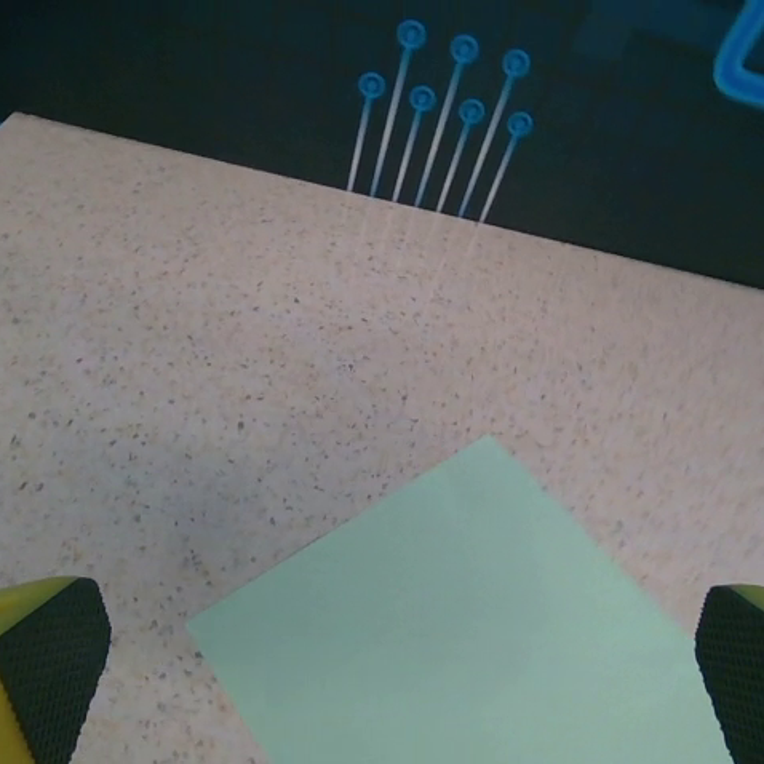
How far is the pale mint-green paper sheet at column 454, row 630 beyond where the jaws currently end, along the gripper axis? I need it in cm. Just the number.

13

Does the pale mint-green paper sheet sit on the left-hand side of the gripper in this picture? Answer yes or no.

No

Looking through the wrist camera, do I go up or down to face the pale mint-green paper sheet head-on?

down

